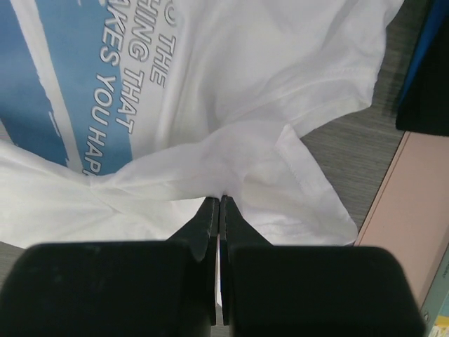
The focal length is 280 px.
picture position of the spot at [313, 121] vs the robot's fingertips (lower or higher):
higher
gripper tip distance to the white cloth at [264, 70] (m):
0.089
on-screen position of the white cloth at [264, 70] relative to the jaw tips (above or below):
above
